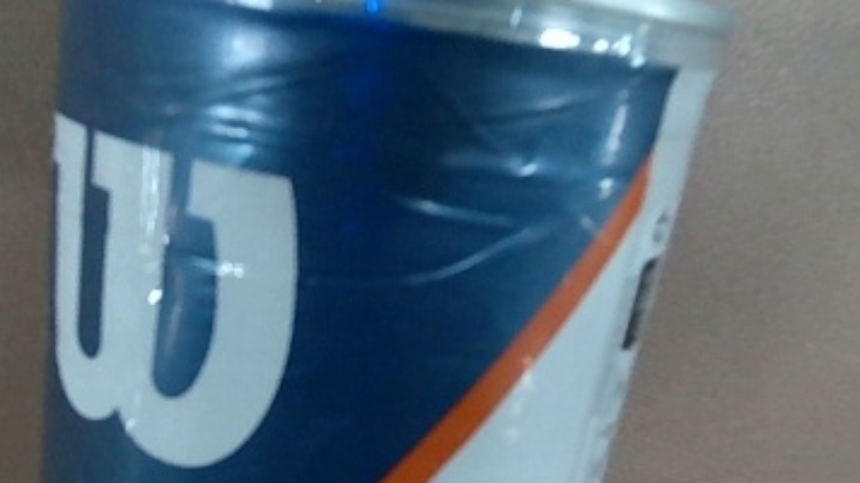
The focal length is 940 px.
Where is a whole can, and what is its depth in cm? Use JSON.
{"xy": [368, 177], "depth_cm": 8.0}
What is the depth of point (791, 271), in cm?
15.7
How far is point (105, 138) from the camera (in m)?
0.089
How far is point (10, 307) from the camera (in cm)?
16.1
